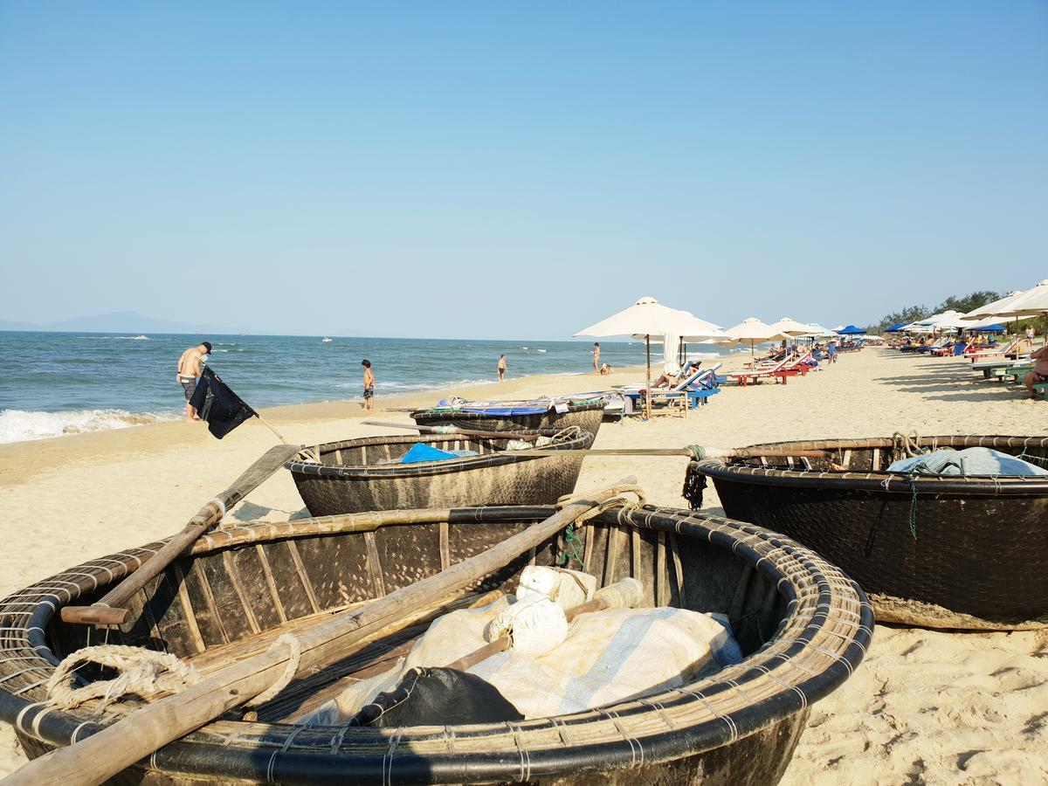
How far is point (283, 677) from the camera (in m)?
1.982
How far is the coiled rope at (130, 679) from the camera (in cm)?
173.3
